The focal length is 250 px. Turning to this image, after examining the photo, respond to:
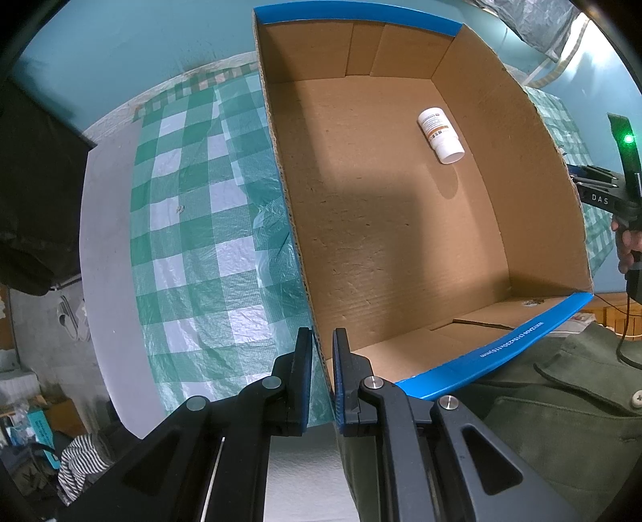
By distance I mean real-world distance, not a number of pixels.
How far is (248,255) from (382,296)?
0.120 m

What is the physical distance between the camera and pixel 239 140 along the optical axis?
0.215 meters

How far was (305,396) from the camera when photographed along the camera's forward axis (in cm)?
7.5

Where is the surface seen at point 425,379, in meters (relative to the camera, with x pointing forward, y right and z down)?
(0.104, 0.052, 0.053)

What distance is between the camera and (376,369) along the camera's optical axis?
14.3 cm

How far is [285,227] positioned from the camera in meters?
0.208

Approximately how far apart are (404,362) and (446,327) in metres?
0.075

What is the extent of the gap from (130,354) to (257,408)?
0.221 metres

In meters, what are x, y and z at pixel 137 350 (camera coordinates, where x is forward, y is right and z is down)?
(0.190, -0.185, 0.082)

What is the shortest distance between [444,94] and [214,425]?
0.372 metres

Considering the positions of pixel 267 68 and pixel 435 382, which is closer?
pixel 435 382

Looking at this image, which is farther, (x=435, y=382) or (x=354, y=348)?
(x=354, y=348)

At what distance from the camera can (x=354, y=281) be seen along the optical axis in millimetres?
205

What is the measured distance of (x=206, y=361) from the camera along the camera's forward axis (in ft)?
0.637

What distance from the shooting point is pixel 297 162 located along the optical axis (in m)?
0.213

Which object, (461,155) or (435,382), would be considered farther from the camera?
(461,155)

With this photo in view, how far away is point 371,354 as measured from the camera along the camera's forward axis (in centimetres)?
17.8

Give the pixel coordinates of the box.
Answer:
(304, 256)
